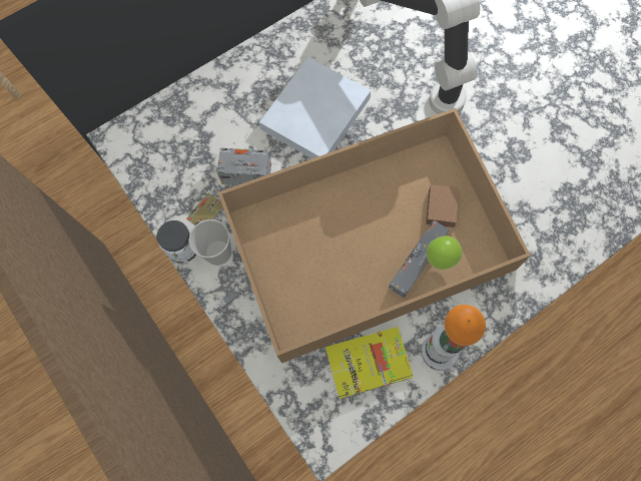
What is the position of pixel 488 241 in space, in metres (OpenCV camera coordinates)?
(0.409, 0.001, 1.508)

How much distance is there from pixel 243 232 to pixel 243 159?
6.97 inches

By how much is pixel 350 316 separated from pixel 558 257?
52.7 centimetres

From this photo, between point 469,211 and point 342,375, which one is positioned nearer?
point 342,375

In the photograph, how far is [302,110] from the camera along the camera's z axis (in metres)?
1.595

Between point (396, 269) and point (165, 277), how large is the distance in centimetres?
96.8

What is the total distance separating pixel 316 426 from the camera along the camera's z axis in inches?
54.72

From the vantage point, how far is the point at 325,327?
4.777 ft

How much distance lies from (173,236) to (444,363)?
2.207 ft

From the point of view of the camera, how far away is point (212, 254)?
59.87 inches

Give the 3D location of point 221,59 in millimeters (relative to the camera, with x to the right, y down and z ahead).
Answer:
(-265, -486, 1697)

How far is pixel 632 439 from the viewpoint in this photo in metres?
1.932

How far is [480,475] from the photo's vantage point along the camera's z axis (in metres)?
1.917

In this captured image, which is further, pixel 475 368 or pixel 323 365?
pixel 475 368

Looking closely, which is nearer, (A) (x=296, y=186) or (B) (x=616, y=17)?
(A) (x=296, y=186)

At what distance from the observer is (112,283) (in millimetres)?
1843

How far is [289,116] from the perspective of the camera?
1.591 m
